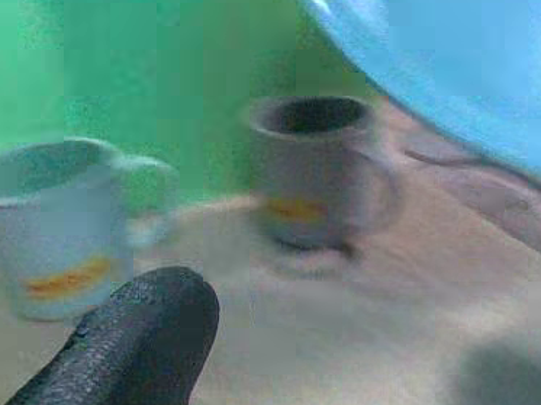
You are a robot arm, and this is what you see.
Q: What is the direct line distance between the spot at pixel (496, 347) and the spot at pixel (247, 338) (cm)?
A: 13.4 centimetres
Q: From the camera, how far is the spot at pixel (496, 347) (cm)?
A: 29.4 centimetres
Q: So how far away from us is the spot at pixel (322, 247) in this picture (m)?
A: 0.395 metres
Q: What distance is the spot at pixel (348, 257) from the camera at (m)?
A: 0.385 metres
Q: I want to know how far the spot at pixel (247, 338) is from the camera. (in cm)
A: 31.9 centimetres
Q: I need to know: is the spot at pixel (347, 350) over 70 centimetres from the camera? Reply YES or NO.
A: NO
